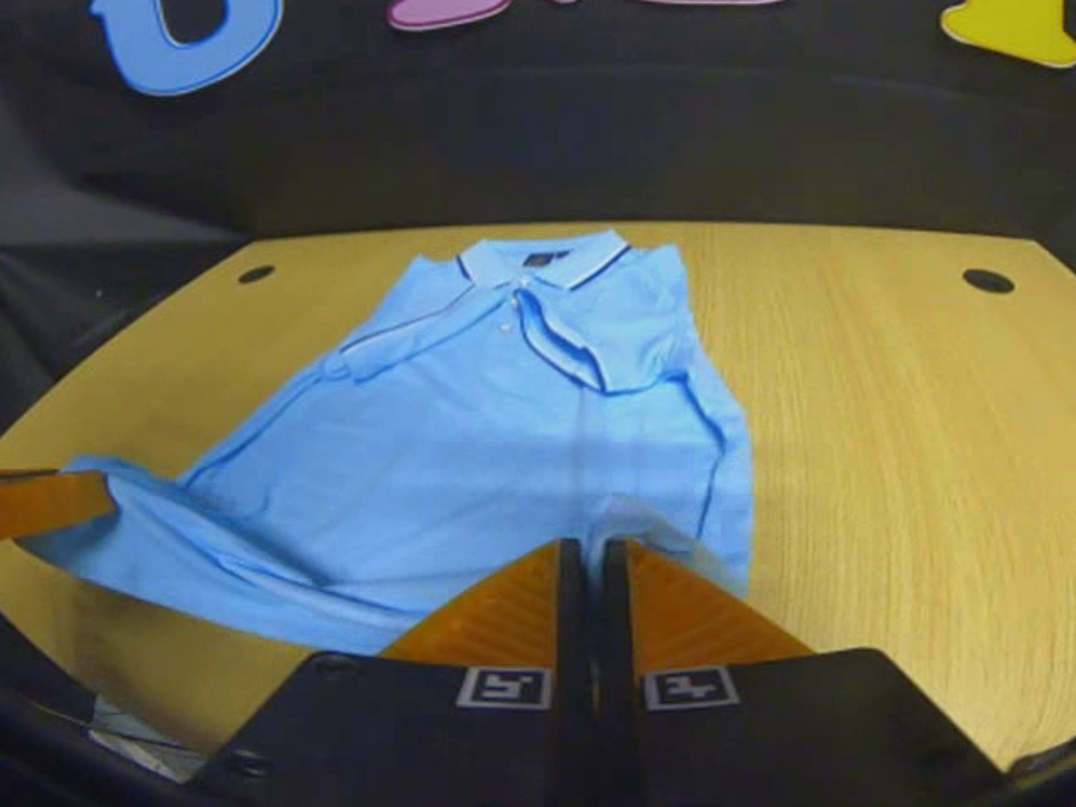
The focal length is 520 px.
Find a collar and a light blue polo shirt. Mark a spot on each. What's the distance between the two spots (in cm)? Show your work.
Collar: pixel (497, 261), depth: about 54.0 cm
Light blue polo shirt: pixel (512, 418), depth: about 34.6 cm
Offset in the image plane: about 17.0 cm
Depth offset = 54.0 - 34.6 = 19.4 cm
Straight-line distance = sqrt(offset in the image plane^2 + depth offset^2) = sqrt(17.0^2 + 19.4^2) = 25.8 cm
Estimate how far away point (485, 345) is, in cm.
42.0
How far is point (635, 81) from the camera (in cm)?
44.4
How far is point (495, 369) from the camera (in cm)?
39.4
